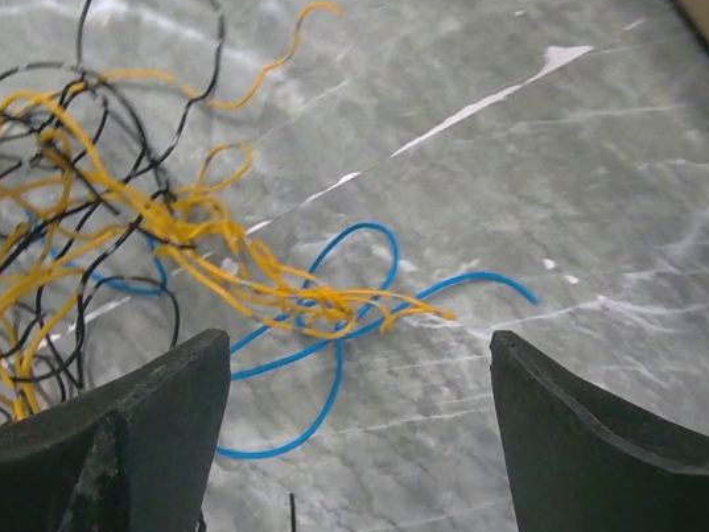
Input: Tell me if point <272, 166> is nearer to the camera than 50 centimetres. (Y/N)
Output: Y
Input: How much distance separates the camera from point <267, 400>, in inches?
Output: 8.1
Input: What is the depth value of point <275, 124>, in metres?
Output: 0.229
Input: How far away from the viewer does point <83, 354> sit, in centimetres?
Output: 20.7
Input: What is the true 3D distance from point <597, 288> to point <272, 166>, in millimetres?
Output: 134
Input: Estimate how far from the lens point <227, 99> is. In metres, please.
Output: 0.230
